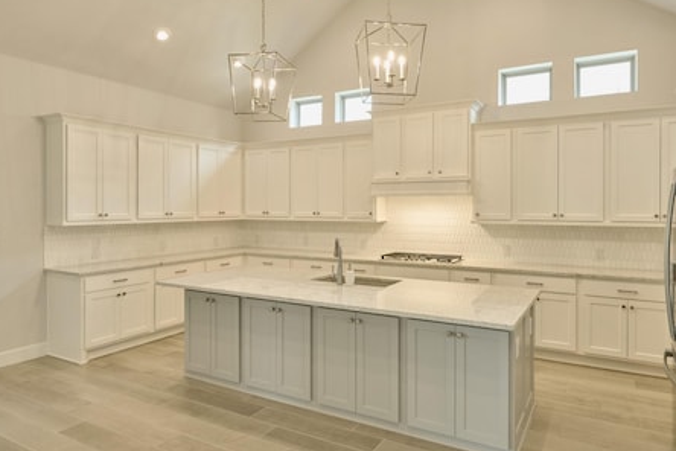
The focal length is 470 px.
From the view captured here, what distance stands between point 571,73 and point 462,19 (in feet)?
4.78

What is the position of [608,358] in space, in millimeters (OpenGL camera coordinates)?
(2533, -1240, -4387)

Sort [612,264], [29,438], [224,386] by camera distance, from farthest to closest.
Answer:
[612,264]
[224,386]
[29,438]

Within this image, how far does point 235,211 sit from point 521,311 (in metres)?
4.95

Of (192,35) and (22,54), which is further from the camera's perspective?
(192,35)

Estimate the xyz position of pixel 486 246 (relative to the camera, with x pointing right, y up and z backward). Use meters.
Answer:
(1.74, -0.23, -5.45)

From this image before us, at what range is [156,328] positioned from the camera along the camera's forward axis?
5.39 m

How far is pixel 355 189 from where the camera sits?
608cm

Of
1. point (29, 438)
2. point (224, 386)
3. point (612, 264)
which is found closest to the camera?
point (29, 438)

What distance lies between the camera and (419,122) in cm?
535

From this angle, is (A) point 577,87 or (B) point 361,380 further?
(A) point 577,87

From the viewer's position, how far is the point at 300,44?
6.67 meters

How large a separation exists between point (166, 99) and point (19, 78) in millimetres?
1781

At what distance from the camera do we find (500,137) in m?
5.02

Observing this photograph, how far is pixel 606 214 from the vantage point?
4.57 metres

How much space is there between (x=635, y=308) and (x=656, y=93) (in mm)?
2132

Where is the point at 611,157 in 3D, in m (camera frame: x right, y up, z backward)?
(2.67, 0.67, -4.50)

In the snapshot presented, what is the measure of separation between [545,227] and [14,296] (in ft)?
18.1

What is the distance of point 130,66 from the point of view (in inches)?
217

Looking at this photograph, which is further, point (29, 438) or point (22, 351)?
point (22, 351)

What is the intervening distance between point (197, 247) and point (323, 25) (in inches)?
143

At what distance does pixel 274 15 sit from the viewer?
5.89m

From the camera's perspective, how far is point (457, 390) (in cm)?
293
